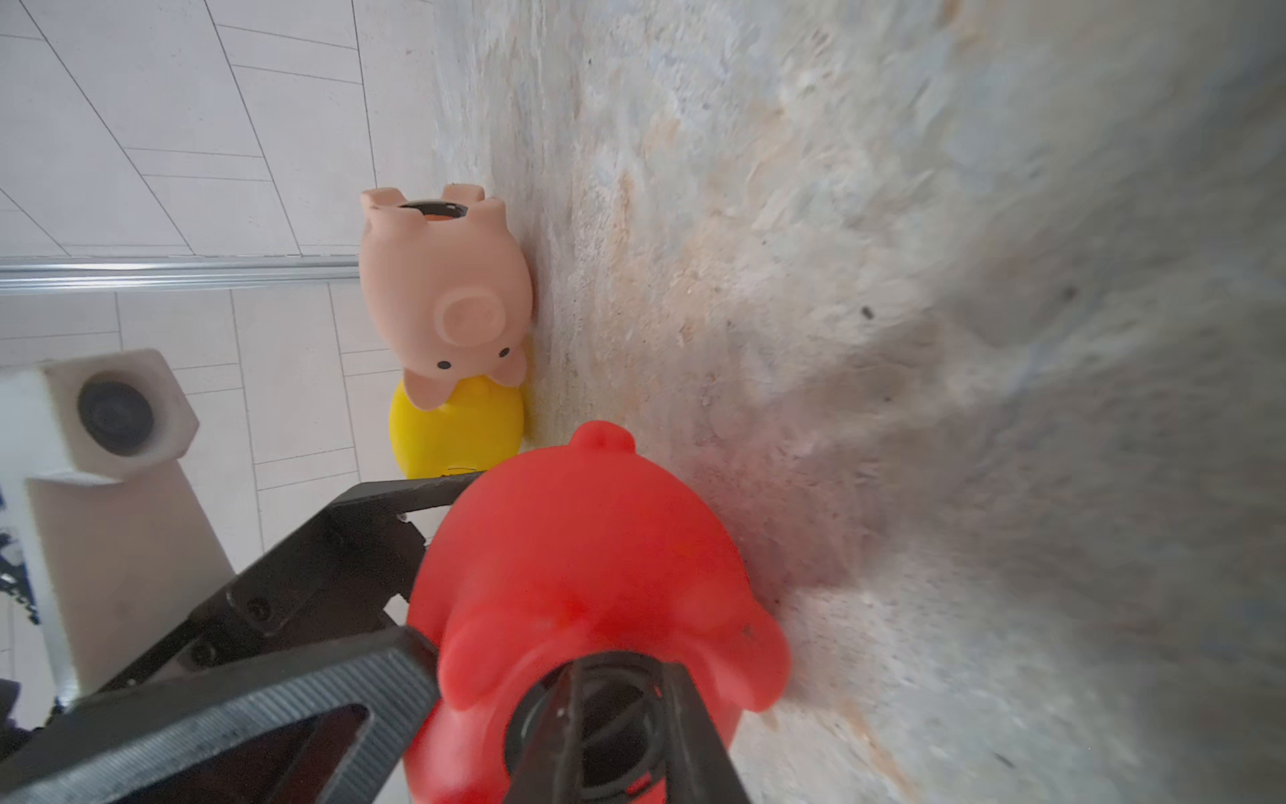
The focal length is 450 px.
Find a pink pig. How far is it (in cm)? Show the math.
Pixel: (444, 269)
Edges: (368, 308), (525, 265)
Span in the image = sqrt((525 - 368)^2 + (308 - 265)^2) = 163 px
True span ≈ 9.3 cm
Depth = focal length * true span / span in the image = 450 * 9.3 / 163 = 25.7 cm
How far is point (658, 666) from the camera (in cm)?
9.8
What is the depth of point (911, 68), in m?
0.084
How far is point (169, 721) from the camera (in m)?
0.086
